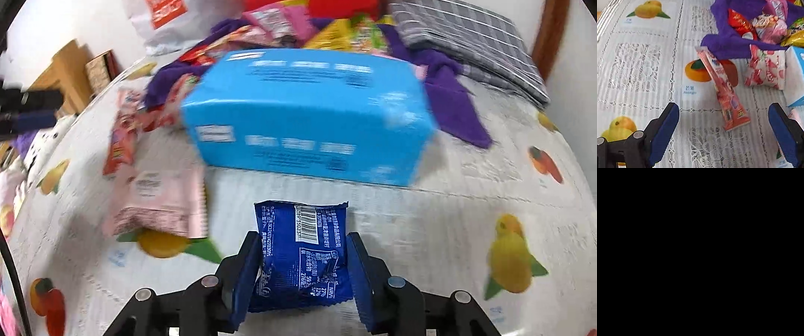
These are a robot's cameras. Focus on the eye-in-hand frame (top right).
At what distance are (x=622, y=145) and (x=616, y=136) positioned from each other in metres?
0.107

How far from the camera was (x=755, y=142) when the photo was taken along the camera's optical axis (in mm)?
181

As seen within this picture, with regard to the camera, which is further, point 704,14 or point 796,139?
point 704,14

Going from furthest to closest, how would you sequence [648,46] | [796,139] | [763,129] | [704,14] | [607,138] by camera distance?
[704,14], [648,46], [763,129], [607,138], [796,139]

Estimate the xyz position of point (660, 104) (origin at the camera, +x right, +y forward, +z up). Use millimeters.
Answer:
(-53, 187, -27)

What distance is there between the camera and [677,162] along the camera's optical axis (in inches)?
6.22

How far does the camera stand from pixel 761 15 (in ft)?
0.754

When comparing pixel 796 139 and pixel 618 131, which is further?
pixel 618 131

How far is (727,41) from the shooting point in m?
0.211

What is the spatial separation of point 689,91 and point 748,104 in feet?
0.285

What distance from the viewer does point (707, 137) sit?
7.02 inches

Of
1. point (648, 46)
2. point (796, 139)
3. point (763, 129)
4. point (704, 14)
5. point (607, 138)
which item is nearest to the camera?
point (796, 139)

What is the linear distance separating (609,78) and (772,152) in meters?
0.257

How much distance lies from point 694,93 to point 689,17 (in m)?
0.157

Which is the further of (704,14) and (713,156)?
(704,14)

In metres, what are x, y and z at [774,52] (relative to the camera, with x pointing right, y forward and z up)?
(0.125, 0.222, 0.051)

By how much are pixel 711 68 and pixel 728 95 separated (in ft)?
0.133

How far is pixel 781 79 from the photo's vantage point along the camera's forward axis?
0.222 m

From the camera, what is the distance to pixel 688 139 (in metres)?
0.174

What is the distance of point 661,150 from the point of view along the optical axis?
84 mm

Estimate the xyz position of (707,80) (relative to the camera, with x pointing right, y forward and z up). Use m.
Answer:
(0.010, 0.213, 0.005)

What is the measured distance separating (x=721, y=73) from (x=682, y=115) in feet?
0.246

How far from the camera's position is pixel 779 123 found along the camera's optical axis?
0.290 ft
